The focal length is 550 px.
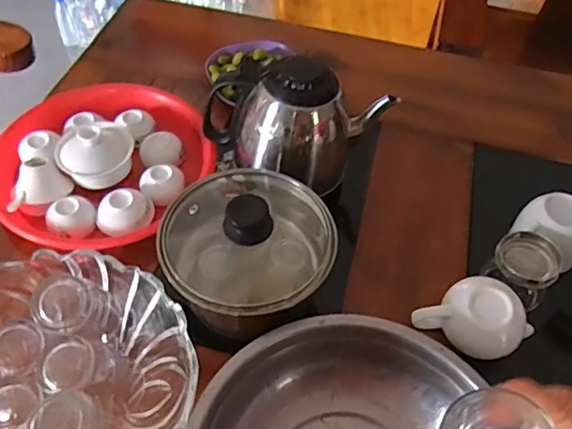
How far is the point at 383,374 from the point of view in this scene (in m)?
0.494

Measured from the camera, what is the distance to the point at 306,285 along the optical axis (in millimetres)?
533

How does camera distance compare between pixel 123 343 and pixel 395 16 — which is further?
pixel 395 16

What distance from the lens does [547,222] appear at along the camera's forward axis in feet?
1.891

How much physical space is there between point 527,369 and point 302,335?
264mm

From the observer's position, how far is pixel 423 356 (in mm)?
478

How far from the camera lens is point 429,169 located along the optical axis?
673 millimetres

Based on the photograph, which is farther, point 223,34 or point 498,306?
point 223,34

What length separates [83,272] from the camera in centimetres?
48.6

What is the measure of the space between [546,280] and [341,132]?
0.839 feet

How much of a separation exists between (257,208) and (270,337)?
0.113 m

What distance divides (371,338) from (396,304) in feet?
0.251

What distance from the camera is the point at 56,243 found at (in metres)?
0.586

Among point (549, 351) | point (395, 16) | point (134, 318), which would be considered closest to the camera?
point (134, 318)

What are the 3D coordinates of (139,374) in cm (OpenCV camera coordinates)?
(-12.4, 13.6, 46.9)

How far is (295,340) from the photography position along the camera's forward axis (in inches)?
18.85

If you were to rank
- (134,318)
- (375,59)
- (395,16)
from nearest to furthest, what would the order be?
(134,318)
(375,59)
(395,16)

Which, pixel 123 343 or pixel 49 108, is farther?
pixel 49 108

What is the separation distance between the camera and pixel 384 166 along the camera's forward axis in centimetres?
66.8

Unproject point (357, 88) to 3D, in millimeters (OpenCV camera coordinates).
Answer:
(105, -185, 816)

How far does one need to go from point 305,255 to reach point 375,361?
4.44 inches

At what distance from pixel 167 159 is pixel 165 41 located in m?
0.254

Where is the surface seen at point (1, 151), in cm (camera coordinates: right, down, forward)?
(-32.5, -7.1, 63.3)
